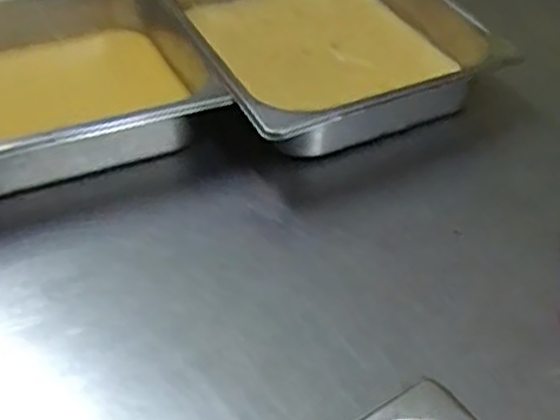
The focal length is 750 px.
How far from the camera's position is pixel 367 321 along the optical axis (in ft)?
1.72

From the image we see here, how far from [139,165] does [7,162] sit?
109 millimetres

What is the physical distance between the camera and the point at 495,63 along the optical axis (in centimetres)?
67.9

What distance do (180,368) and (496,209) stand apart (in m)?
0.28

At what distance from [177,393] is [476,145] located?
0.35m

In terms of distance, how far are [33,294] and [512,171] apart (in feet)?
1.28

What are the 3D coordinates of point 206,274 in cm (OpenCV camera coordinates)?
(-5.2, 4.7, 55.9)

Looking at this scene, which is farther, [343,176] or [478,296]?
[343,176]

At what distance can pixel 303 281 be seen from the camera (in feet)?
1.81

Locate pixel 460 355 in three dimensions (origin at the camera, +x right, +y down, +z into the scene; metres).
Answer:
(0.123, 0.100, 0.501)

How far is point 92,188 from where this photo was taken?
2.161 ft

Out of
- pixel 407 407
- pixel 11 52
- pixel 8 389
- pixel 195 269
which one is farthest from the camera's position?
pixel 11 52

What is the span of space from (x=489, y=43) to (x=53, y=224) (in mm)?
407

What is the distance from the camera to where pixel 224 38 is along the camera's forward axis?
0.76 meters

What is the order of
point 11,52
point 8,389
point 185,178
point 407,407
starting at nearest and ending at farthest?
point 407,407 < point 8,389 < point 185,178 < point 11,52

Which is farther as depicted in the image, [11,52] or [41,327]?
[11,52]

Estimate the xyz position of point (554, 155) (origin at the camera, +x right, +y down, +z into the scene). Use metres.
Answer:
(0.240, -0.048, 0.638)

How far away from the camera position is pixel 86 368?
0.50m

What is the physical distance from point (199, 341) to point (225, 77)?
9.13 inches

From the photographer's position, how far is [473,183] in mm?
629

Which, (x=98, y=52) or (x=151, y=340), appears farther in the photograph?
(x=98, y=52)

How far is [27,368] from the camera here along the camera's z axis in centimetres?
50.6

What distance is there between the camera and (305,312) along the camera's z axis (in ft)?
1.74
